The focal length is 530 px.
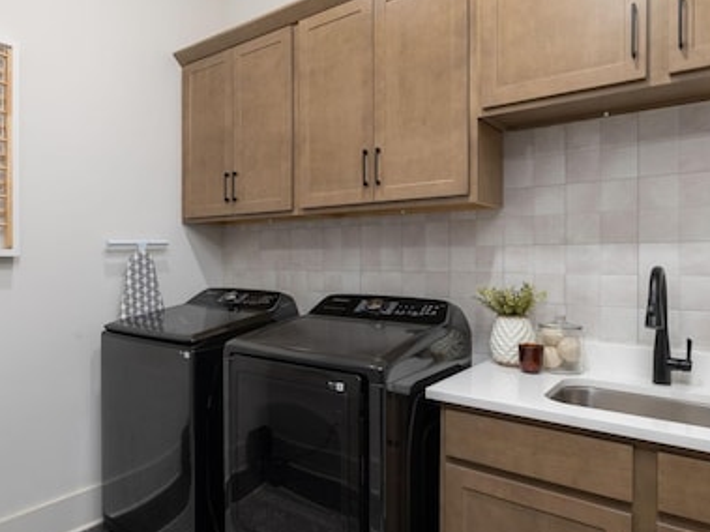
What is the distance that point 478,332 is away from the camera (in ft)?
7.25

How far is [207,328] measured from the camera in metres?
2.06

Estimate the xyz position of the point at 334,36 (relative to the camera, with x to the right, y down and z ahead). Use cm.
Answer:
(-9, -93, 214)

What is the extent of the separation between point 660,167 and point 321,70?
4.18 feet

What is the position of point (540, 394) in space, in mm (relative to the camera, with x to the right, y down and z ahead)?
(535, 380, 1619)

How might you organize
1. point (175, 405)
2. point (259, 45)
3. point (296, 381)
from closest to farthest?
point (296, 381), point (175, 405), point (259, 45)

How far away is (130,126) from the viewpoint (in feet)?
8.08

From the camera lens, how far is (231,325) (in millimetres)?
2125

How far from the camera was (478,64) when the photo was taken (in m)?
1.82

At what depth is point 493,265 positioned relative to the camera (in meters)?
2.18

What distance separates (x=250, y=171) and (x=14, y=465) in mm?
1615

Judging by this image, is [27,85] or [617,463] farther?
[27,85]

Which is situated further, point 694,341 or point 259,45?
point 259,45

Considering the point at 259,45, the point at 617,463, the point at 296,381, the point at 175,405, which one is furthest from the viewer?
the point at 259,45

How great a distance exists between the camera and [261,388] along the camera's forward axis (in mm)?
1784

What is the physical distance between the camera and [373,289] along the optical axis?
246cm

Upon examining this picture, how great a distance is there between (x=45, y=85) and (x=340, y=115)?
4.18 feet

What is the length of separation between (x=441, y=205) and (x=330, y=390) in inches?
32.2

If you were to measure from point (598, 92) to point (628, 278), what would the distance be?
2.14 feet

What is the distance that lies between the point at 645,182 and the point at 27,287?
7.78 feet

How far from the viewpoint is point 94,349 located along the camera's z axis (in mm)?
2330

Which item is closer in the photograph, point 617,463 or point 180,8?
point 617,463

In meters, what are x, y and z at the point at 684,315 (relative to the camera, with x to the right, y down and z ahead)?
(1.05, 0.16, 1.83)
